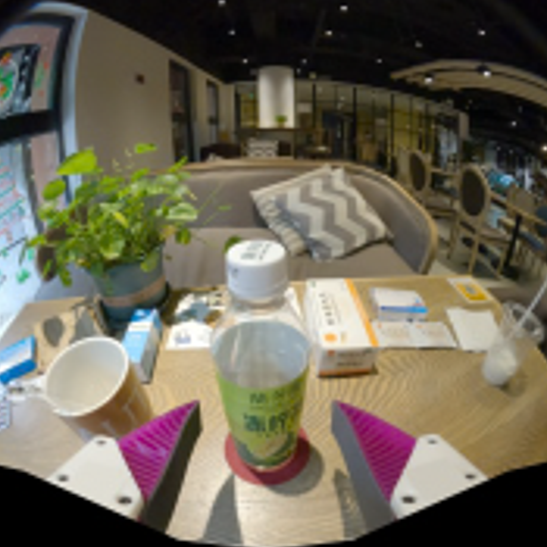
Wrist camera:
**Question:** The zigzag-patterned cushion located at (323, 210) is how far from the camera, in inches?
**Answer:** 44.4 in.

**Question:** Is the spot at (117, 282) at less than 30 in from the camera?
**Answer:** Yes.

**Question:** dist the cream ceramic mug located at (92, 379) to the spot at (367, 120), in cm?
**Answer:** 658.0 cm.

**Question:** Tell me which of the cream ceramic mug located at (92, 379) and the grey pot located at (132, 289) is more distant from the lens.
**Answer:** The grey pot.

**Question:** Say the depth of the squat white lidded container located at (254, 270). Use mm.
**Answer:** 123 mm.

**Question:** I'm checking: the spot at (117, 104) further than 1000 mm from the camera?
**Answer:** Yes.

